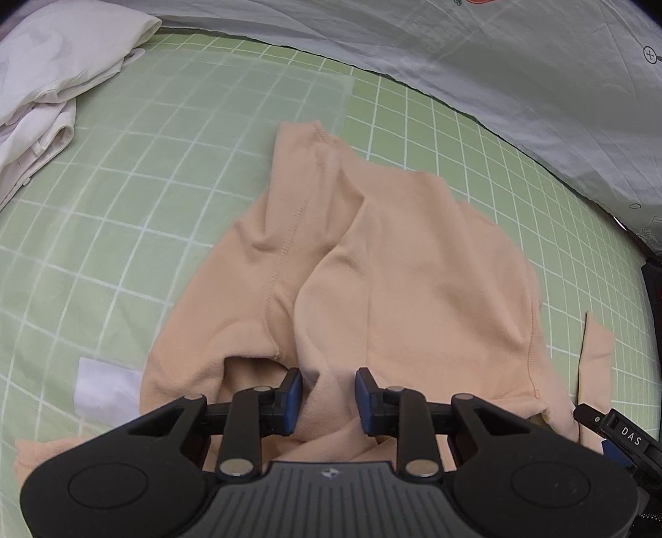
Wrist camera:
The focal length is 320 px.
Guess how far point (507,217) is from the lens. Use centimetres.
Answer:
31.2 cm.
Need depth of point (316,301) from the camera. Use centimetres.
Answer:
17.4 cm.
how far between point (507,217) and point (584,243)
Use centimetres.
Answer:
19.7 cm.
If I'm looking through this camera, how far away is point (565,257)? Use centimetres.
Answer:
32.7 cm.
